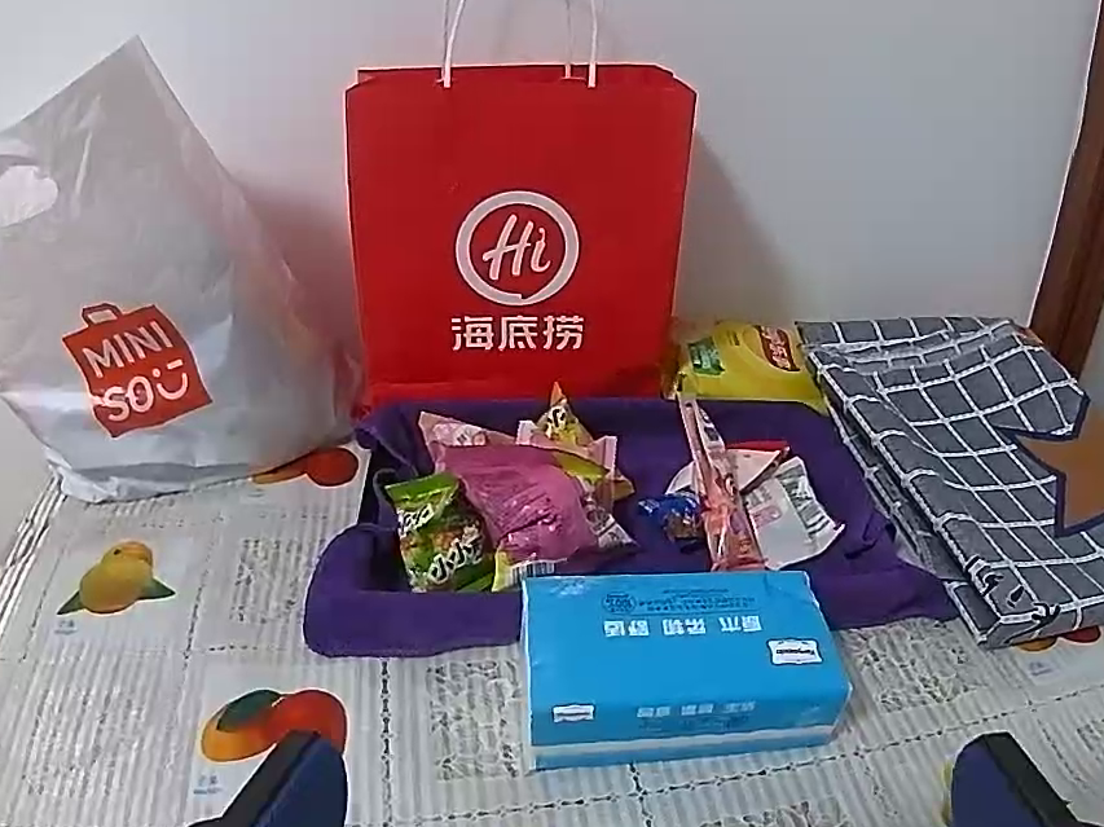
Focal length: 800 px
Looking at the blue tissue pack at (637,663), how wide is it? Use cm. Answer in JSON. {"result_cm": 9.2}
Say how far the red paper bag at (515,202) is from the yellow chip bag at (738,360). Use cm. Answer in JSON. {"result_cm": 23.5}
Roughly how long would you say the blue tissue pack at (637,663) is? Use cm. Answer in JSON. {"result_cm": 15.2}
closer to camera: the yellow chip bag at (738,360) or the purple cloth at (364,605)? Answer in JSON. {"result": "purple cloth"}
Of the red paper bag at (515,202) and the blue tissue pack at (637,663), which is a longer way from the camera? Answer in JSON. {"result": "red paper bag"}
